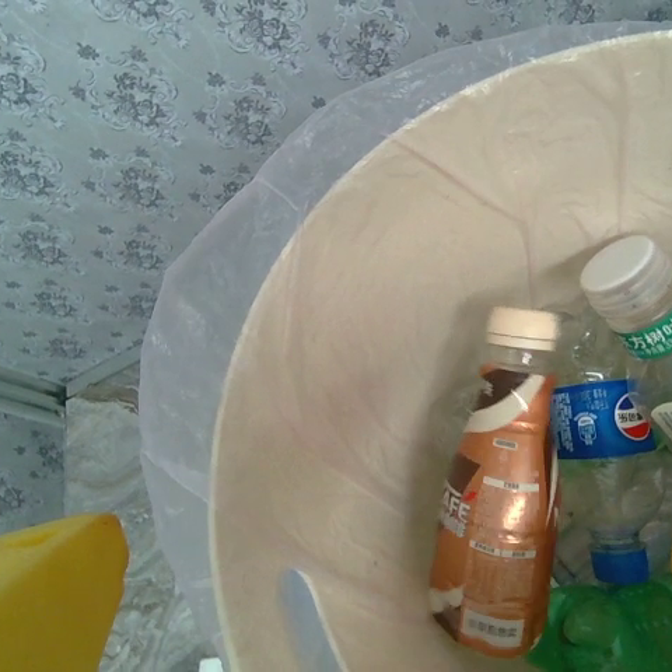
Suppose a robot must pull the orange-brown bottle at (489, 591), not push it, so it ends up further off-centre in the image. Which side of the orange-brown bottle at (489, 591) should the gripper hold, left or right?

Right.

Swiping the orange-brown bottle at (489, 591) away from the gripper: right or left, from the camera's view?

Right.

